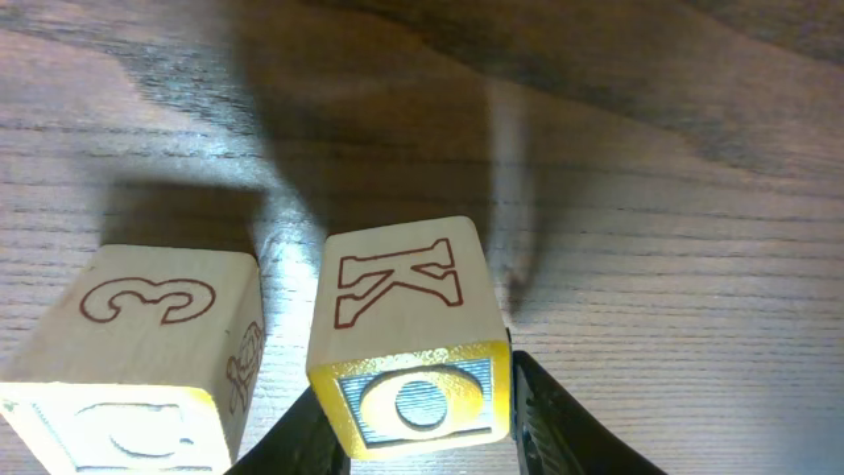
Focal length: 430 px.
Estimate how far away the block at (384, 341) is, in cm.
6.5
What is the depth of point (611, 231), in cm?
8.9
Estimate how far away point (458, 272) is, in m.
0.073
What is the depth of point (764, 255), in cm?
9.6
